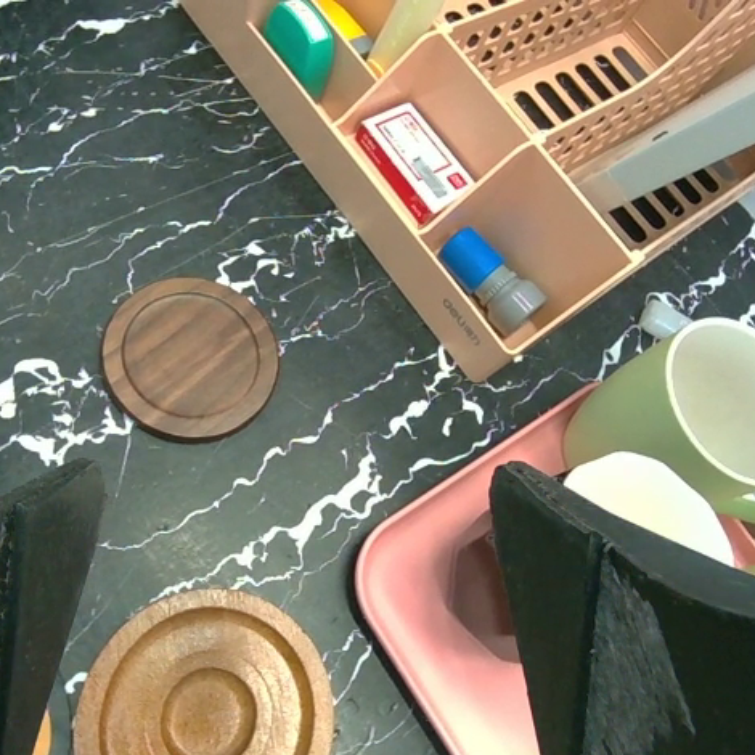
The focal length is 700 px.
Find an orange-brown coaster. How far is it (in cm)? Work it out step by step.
Location: (206, 694)
Endpoints: (87, 680), (328, 680)
Size in the image = 328 - 87 = 241 px
Physical size ≈ 10.3 cm
Depth = focal length × physical size / size in the image = 700 × 10.3 / 241 = 29.9 cm
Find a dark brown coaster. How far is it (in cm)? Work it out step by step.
Location: (188, 346)
Endpoints: (102, 359), (277, 359)
Size in the image = 277 - 102 = 175 px
Physical size ≈ 8.7 cm
Depth = focal length × physical size / size in the image = 700 × 8.7 / 175 = 34.8 cm
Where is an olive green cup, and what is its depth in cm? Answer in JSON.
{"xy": [704, 405], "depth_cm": 34.3}
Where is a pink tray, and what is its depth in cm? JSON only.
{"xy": [444, 630], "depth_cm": 34.1}
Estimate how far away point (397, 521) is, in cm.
34.8
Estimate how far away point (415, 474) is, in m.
0.37
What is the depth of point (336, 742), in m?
0.31
